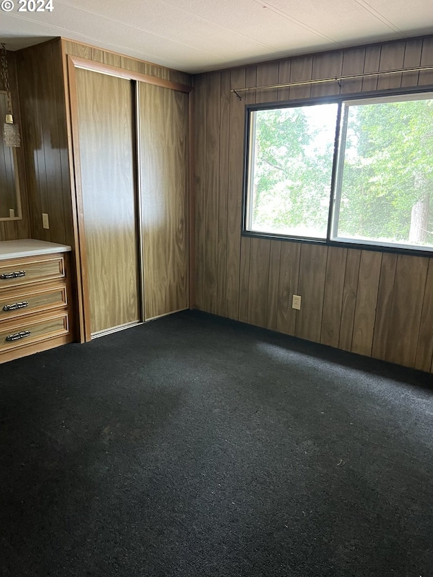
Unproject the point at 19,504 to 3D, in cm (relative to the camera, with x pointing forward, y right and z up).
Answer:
(181, -83, -91)

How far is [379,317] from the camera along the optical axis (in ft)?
10.7

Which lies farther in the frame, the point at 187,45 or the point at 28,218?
the point at 28,218

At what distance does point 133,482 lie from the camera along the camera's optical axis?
1.95m

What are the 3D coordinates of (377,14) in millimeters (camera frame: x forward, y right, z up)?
(2443, 922, 1565)

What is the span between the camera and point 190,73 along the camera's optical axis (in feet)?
13.2

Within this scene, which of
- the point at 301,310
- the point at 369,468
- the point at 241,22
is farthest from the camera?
the point at 301,310

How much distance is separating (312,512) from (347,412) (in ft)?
2.87

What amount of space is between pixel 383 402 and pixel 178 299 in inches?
92.6

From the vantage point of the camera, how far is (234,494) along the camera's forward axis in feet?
6.20

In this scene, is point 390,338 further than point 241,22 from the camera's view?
Yes

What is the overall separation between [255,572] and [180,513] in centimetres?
40

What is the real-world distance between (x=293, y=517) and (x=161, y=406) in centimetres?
108

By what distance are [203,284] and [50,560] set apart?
3.12 metres

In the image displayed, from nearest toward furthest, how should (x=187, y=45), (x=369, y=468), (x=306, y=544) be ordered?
(x=306, y=544), (x=369, y=468), (x=187, y=45)

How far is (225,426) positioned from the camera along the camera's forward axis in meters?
2.40

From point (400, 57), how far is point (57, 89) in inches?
95.8

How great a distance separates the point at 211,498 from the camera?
6.10 feet

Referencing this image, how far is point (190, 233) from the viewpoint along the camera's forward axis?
4.39 metres

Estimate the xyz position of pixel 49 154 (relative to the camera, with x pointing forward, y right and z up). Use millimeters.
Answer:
(3385, -1319, 1057)

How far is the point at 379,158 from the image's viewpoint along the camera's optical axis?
3090 mm

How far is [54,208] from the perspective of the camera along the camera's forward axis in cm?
347
